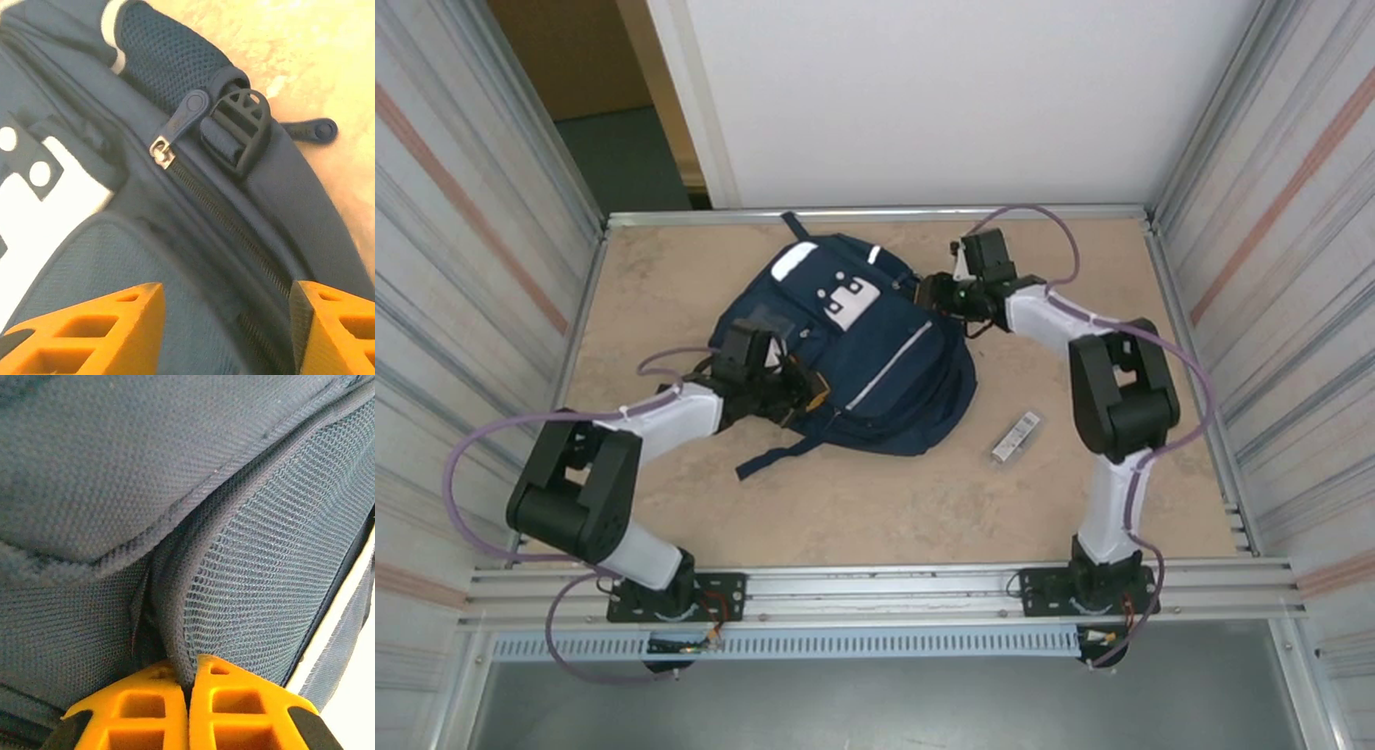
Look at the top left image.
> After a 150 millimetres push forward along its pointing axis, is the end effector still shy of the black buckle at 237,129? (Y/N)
N.
